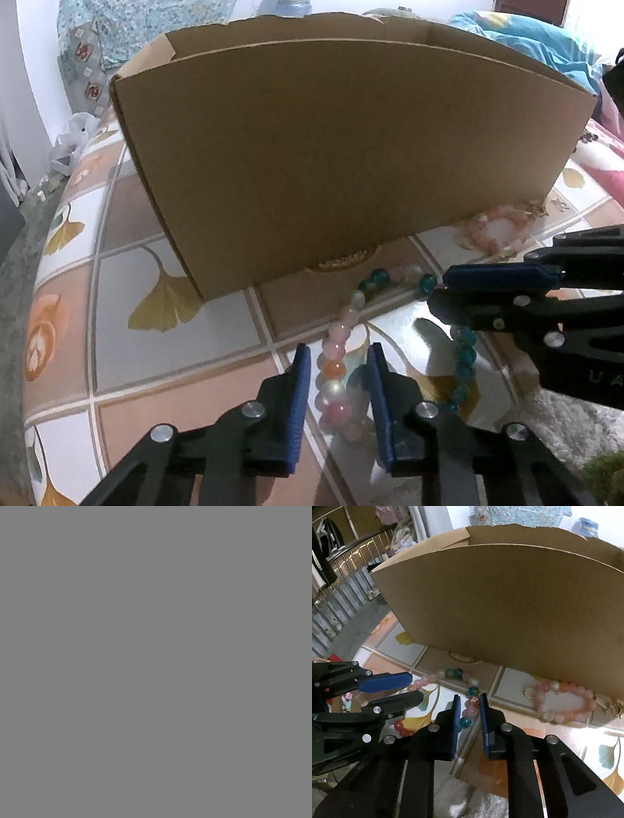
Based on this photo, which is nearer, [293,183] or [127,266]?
[293,183]

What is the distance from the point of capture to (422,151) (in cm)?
12.1

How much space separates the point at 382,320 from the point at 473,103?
0.362ft

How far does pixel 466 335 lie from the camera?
0.402ft

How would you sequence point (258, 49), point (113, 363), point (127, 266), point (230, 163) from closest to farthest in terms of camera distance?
point (258, 49) < point (230, 163) < point (113, 363) < point (127, 266)

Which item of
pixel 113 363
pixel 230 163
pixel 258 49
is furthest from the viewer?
pixel 113 363

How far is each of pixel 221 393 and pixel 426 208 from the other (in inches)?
5.47

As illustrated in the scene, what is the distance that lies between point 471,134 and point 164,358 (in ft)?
0.588

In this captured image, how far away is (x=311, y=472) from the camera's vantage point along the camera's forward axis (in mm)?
92

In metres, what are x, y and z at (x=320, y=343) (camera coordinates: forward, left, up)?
(0.129, -0.003, -0.040)

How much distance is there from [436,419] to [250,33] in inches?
13.01

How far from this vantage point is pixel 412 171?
12.9 cm

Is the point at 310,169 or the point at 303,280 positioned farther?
the point at 303,280

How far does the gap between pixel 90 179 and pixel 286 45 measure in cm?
26.5

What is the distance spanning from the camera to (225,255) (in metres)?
0.126

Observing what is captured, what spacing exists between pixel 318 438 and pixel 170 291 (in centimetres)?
10.5

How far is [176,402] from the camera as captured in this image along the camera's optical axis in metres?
0.108

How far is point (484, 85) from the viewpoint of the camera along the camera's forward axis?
9.8 centimetres

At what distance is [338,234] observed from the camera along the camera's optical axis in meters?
0.145

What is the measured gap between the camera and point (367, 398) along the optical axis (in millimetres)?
112

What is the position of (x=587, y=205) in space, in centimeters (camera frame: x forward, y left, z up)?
(20.6, -27.7, 5.9)

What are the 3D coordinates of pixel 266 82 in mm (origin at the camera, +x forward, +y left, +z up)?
(78, 14, 51)

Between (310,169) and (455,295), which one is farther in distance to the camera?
(455,295)
